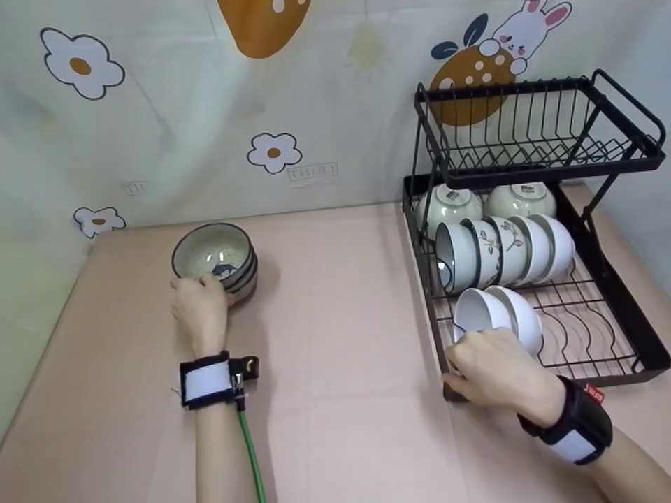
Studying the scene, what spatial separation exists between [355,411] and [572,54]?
0.60 metres

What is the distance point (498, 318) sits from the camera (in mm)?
444

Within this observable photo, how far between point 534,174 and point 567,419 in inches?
10.24

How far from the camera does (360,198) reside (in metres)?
0.73

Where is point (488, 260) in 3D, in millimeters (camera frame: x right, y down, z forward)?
(221, 13, 511)

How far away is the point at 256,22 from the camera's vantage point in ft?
1.40

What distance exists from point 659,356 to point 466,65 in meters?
0.47

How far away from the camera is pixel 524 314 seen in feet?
1.47

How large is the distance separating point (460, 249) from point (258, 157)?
0.36m

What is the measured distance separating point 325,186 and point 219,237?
0.22 meters

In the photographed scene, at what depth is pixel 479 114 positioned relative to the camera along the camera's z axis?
24.68 inches

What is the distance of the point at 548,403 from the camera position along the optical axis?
1.069 feet

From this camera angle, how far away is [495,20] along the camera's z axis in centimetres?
45.9

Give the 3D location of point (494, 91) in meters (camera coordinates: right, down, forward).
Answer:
(0.229, -0.230, 0.506)

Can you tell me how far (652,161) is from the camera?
40.1 centimetres

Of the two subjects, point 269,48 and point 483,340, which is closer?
point 483,340

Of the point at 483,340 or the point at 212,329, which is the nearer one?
the point at 483,340

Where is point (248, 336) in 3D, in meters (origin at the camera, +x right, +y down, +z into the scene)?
(-0.137, 0.134, 0.589)

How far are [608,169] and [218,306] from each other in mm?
501

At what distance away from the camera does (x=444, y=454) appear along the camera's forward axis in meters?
0.45
